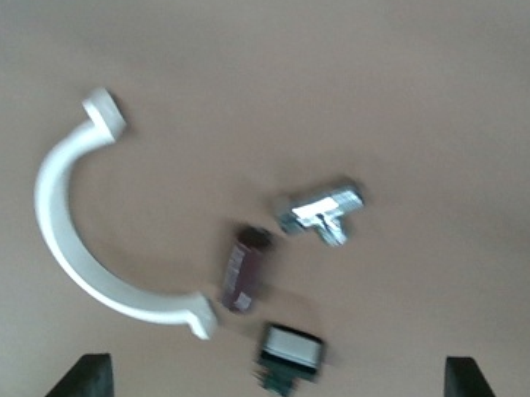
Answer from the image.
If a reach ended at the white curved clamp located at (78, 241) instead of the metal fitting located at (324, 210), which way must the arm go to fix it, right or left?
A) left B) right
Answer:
B
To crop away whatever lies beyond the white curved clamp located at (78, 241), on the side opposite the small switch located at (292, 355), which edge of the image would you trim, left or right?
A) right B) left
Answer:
B
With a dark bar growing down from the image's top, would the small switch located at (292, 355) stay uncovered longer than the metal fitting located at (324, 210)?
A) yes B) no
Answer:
A
